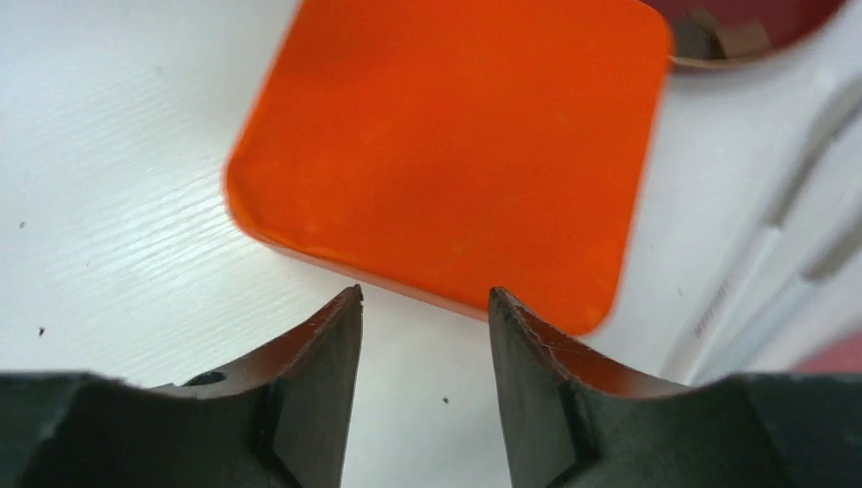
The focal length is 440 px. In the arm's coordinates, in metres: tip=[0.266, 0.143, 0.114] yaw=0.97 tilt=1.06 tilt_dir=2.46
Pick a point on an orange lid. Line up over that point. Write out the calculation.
Orange lid: pixel (435, 167)
Spot straight below the gripper: (400, 305)
Error right in the image ~ 0.010 m
Error up in the image ~ 0.059 m
Image right, in the arm's axes = (cos(yaw), sin(yaw)) = (cos(0.97), sin(0.97)) = (0.565, 0.825)
Image up, in the arm's axes = (-sin(yaw), cos(yaw)) = (-0.825, 0.565)
Move = error right * image right + error up * image up = 0.010 * (0.565, 0.825) + 0.059 * (-0.825, 0.565) = (-0.043, 0.042) m
Goal = tip + move = (0.266, 0.143) + (-0.043, 0.042) = (0.223, 0.185) m
Distance to move = sqrt((-0.043)**2 + 0.042**2) = 0.060 m
Lined up before moving (within 0.02 m)? 0.060 >= 0.02, so no
